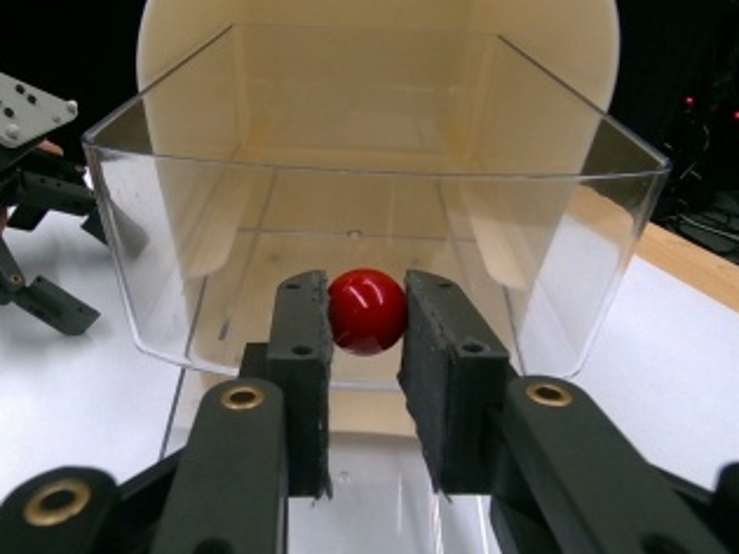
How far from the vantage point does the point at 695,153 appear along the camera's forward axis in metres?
1.774

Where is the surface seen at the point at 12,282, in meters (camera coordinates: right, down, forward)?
(-0.187, 0.003, 0.249)

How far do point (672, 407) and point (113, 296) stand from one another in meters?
0.332

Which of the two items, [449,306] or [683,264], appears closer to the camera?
[449,306]

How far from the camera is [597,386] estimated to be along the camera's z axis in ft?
0.966

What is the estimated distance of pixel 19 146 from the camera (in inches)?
9.48

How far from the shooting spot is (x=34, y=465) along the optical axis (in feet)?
0.716

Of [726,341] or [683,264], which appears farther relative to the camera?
[683,264]

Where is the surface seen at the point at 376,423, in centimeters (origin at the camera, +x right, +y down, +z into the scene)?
(0.3, 6.7, 23.5)

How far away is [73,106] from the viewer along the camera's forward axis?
27.1cm

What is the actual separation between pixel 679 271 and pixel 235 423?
1.464 ft

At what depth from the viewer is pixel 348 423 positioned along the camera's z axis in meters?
0.233

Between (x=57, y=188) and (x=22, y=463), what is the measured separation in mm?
171

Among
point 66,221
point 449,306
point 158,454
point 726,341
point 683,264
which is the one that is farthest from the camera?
point 683,264

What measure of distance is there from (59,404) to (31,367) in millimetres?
36

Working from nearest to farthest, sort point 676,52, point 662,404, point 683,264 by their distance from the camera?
point 662,404 → point 683,264 → point 676,52

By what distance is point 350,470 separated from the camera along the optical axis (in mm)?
236

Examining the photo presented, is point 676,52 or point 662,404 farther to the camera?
point 676,52

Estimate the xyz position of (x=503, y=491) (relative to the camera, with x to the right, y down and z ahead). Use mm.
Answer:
(19, 31, 76)

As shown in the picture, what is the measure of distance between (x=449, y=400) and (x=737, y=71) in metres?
2.112

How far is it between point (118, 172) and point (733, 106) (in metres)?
2.115

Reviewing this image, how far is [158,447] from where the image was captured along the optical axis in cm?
23.4

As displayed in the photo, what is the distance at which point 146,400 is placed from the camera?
0.833 feet
